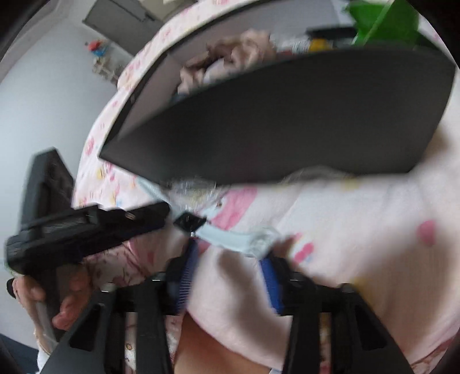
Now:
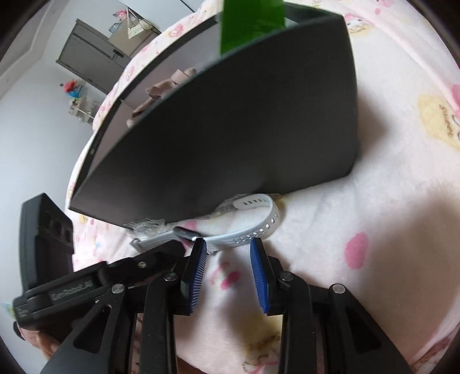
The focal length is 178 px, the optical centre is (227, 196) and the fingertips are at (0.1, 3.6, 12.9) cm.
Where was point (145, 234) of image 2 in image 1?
[186, 195]
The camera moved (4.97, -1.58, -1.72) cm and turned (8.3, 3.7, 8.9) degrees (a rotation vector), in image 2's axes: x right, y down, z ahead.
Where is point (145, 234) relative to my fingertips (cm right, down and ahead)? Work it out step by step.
Match in image 1: (186, 195)
Lens distortion: too large to triangulate
Estimated depth ≈ 19.7 cm
Right of the camera ≈ -10.1 cm
Down from the camera ≈ 4.6 cm
From the fingertips = (right, down, depth) − fingertips = (-10.1, 4.6, 19.7) − (0.1, 3.6, 12.9) = (-10.2, 1.0, 6.8) cm
Would the fingertips close on that exact spot? no
